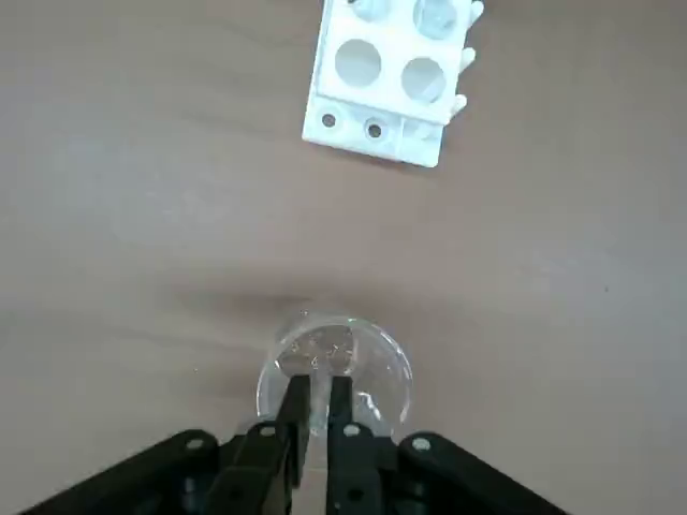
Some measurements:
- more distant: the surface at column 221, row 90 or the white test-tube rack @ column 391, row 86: surface at column 221, row 90
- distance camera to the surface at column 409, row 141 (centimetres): 30.1
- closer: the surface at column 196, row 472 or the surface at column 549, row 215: surface at column 196, row 472
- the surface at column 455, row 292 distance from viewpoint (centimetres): 31.9
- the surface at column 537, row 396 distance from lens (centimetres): 33.6
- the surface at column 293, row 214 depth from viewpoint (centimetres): 29.3
